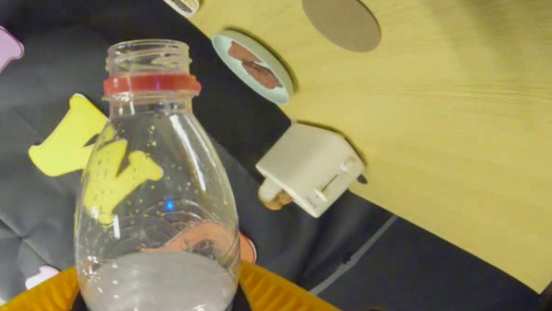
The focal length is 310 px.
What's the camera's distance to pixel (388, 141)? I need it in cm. The camera is 52.9 cm from pixel (388, 141).
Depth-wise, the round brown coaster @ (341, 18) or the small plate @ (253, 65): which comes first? The round brown coaster is closer to the camera.
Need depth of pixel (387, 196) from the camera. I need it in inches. Close to 30.9 in.
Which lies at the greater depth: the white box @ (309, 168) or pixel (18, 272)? Pixel (18, 272).
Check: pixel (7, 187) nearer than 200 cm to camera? yes
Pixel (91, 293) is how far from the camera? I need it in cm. Roughly 7.7 cm.
